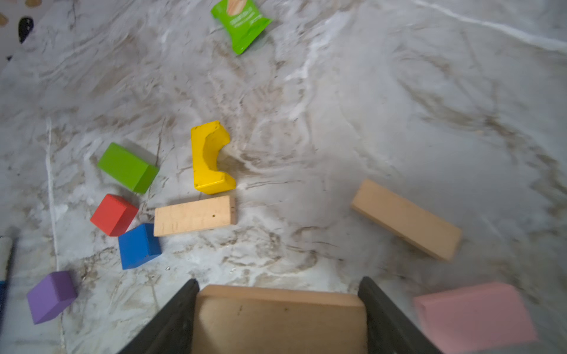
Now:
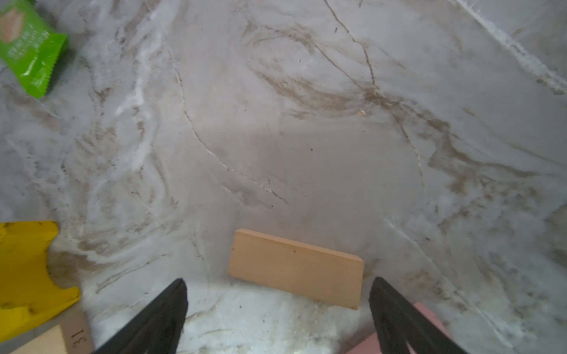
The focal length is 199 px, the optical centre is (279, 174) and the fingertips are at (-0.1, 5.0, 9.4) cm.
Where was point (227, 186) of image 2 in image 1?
[356, 150]
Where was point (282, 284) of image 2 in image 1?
[393, 223]
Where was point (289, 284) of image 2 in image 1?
[400, 225]
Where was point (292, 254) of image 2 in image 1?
[406, 207]
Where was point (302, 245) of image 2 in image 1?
[414, 205]
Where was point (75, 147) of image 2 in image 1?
[252, 92]
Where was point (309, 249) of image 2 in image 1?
[421, 208]
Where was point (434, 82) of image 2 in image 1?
[551, 127]
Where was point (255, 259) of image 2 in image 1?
[377, 201]
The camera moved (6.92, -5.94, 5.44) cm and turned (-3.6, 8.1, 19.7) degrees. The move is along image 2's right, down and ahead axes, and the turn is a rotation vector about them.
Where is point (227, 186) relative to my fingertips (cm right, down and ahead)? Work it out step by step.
In image 1: (356, 150)
Lens distortion: small
Without the rotation = (356, 150) rotated by (3.6, -8.1, -19.7) degrees = (312, 119)
Shift in x = 312 - 227 = 85 px
Pixels from centre = 312 - 279 = 33 px
Depth = (focal length * move right - pixels from centre * move ahead) / shift = (199 * 6.92 - 33 * 5.44) / 85 = (1377.08 - 179.52) / 85 = 1197.56 / 85 = 14.1 cm
Right of the camera = (x - centre x) * depth / focal length = (227 - 279) * 14.1 / 199 = -3.7 cm
Down from the camera = (y - centre y) * depth / focal length = (186 - 174) * 14.1 / 199 = 0.9 cm
Offset = (right, down, depth) - fingertips = (-3.7, 0.9, 14.1) - (-0.1, 5.0, 9.4) = (-3.6, -4.1, 4.7) cm
If I closed now, would that point be between the fingertips? no
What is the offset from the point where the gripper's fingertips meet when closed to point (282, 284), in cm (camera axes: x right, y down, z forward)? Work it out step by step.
In image 1: (393, 223)
Lens distortion: small
Without the rotation = (393, 223) rotated by (3.6, -8.1, -19.7) degrees = (365, 174)
Shift in y = 174 - 284 = -110 px
Pixels from centre = 174 - 174 = 0 px
Depth = (focal length * move down - pixels from centre * move ahead) / shift = (199 * (-5.94) - 0 * 5.44) / (-110) = (-1182.06 - 0) / (-110) = -1182.06 / (-110) = 10.7 cm
Right of the camera: about 0.2 cm
Down from the camera: about 5.5 cm
Offset = (right, down, depth) - fingertips = (0.2, 5.5, 10.7) - (-0.1, 5.0, 9.4) = (0.3, 0.5, 1.3) cm
If I closed now, would that point be between the fingertips? maybe
